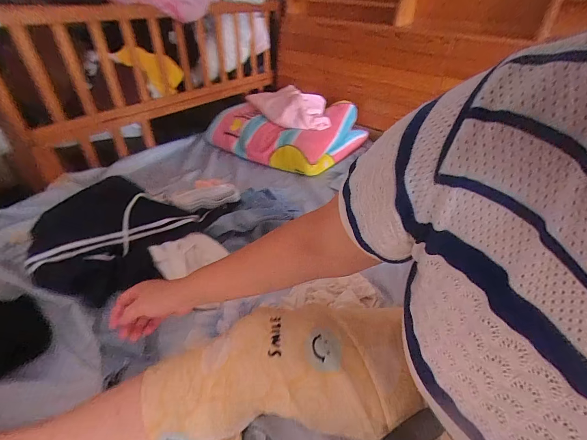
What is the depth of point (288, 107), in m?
1.167
